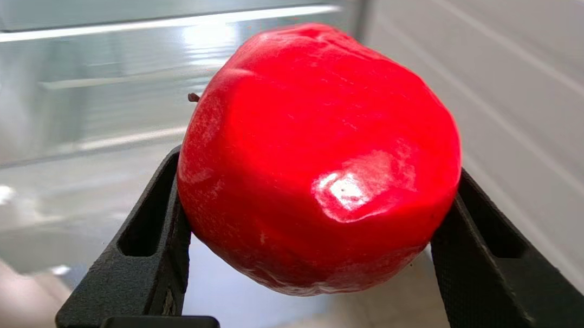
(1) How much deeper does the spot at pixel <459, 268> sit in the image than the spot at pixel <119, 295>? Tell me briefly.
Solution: 2.2 cm behind.
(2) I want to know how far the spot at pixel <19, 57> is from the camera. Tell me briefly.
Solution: Somewhere near 44.1 cm.
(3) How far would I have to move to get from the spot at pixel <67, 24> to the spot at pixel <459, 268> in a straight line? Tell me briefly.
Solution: Looks like 53.0 cm.
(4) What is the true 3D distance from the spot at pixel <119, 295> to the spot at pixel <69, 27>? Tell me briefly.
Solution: About 50.3 cm.
